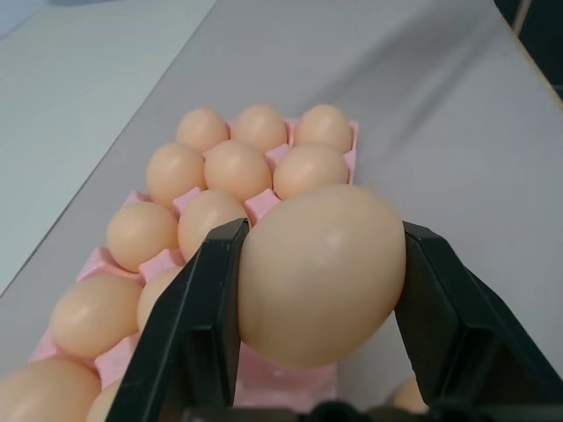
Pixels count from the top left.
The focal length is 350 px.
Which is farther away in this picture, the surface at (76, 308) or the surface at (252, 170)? surface at (252, 170)
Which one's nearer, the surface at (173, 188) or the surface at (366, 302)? surface at (366, 302)
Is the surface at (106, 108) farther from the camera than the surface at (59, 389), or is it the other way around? surface at (106, 108)
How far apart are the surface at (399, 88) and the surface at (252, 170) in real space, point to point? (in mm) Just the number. 181
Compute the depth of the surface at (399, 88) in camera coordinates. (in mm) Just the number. 304
